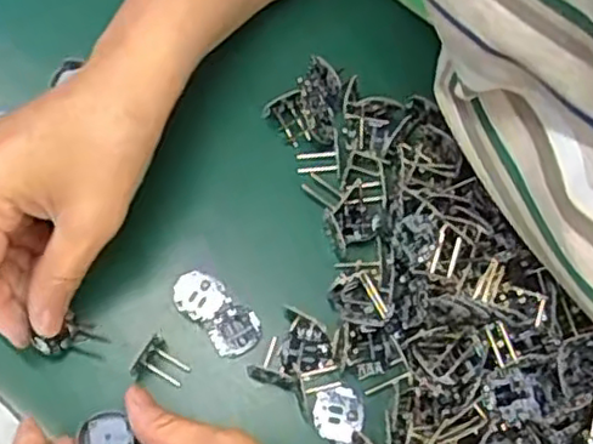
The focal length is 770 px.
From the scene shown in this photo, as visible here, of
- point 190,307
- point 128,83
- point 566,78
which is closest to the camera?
point 566,78

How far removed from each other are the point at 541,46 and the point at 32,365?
0.875ft

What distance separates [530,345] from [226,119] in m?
0.19

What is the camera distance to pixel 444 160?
1.310 feet

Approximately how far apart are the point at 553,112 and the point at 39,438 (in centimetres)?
25.3

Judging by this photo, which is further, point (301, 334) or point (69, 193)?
point (301, 334)

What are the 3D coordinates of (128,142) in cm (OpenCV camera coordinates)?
(-7.3, -3.4, 33.6)

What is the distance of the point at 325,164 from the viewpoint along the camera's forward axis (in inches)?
15.77

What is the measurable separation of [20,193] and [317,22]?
196 millimetres

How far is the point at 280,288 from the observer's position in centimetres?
37.9

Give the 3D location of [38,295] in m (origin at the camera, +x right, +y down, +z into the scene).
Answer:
(-0.113, 0.032, 0.343)

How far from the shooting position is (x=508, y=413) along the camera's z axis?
33.6 cm

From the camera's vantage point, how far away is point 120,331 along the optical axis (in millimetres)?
371

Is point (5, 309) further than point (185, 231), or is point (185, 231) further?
point (185, 231)

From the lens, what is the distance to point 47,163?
31.9 centimetres

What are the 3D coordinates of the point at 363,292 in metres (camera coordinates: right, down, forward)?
(0.033, 0.035, 0.376)

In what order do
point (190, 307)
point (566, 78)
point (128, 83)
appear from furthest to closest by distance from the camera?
point (190, 307)
point (128, 83)
point (566, 78)

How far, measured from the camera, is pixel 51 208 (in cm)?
32.8

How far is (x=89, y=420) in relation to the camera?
35.1cm

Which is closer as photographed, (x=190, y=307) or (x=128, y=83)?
(x=128, y=83)

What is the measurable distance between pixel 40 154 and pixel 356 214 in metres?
0.16

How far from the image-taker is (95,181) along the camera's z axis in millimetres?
332

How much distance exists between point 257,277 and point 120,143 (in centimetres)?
9.5
